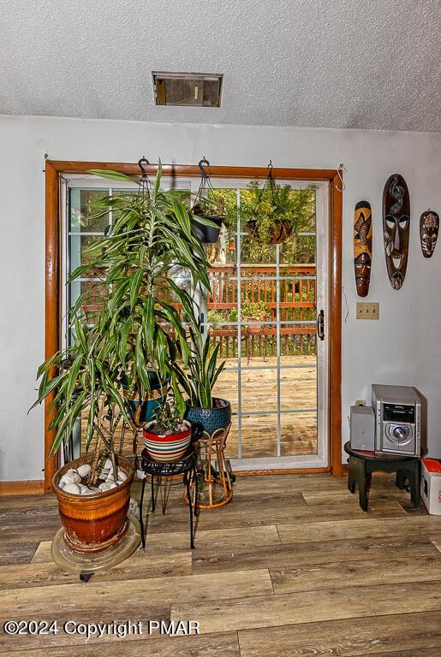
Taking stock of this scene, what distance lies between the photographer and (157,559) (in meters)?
1.78

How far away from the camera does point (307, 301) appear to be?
2.83 meters

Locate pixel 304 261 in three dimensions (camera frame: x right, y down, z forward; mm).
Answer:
(608, -487, 2754)

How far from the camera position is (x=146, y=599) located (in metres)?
1.55

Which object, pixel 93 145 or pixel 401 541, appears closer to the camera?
pixel 401 541

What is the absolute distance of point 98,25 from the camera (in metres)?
1.58

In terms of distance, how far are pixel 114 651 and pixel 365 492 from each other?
1479 millimetres

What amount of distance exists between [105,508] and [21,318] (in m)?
1.33

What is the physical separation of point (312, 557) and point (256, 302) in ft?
5.33

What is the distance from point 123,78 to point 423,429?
2.82 m

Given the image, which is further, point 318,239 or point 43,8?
point 318,239

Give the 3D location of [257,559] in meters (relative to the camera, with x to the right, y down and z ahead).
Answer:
(0.17, 1.08, 1.77)

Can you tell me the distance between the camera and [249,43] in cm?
169

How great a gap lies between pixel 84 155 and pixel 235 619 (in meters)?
2.57

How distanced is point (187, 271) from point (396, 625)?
2.08 m

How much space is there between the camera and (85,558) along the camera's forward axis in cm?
177

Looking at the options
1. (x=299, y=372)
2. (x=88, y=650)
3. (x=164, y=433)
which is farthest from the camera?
(x=299, y=372)

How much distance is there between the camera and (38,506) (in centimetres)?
225

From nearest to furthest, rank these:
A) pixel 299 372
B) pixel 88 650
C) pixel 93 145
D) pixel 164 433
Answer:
pixel 88 650
pixel 164 433
pixel 93 145
pixel 299 372

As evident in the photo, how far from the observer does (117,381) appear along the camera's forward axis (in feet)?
6.24

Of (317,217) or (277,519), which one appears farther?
(317,217)

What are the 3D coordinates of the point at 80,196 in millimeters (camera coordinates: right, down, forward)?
(-941, -892, 2562)

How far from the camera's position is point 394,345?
2.62 metres
